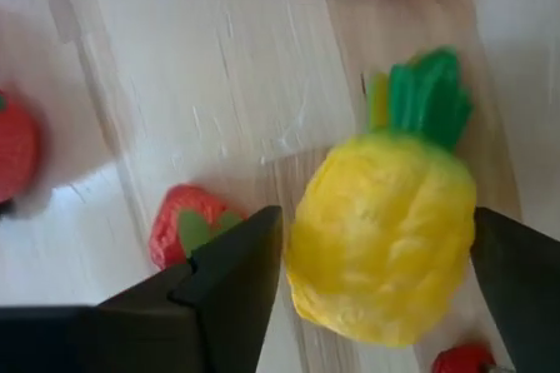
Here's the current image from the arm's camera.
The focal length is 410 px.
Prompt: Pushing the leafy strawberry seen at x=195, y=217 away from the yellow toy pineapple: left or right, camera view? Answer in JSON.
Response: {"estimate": "left"}

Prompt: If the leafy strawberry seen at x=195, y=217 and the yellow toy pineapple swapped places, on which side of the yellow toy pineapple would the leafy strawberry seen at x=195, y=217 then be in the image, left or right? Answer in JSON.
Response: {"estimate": "right"}

